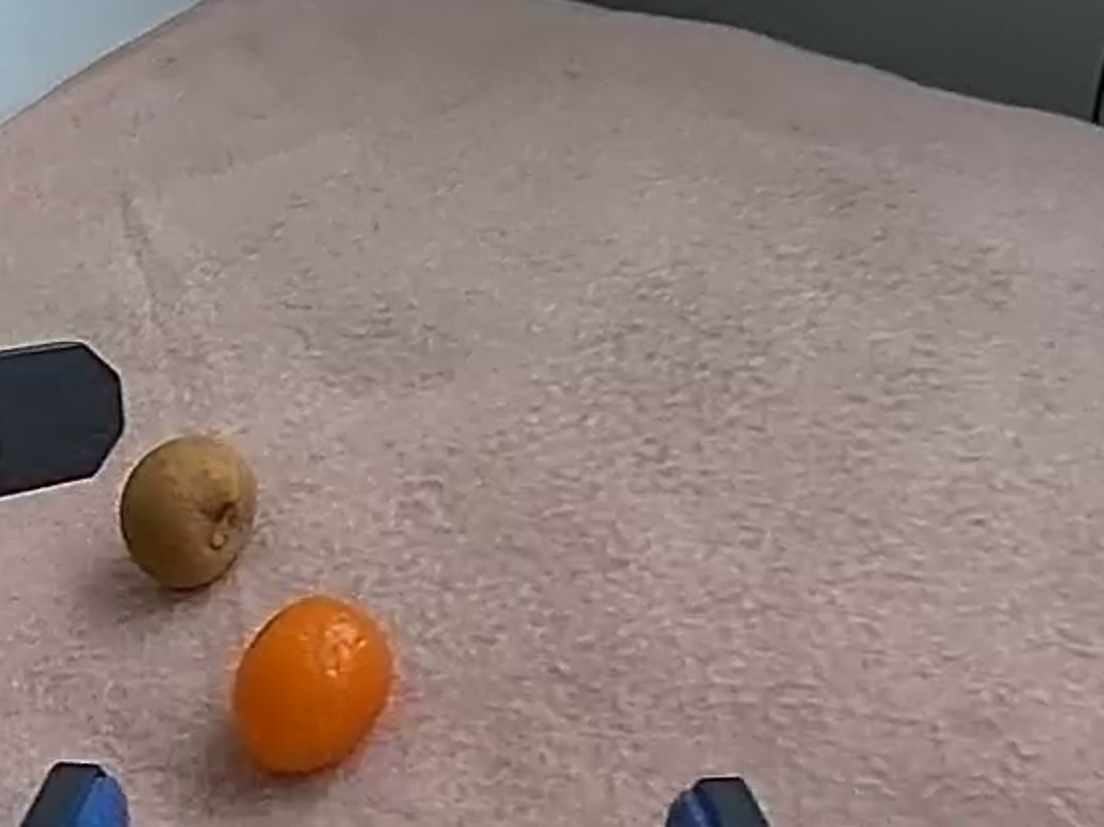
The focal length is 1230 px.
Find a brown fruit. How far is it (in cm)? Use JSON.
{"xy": [189, 511], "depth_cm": 21.7}
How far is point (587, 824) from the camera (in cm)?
17.7
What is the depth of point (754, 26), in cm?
46.2
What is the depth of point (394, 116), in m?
0.321
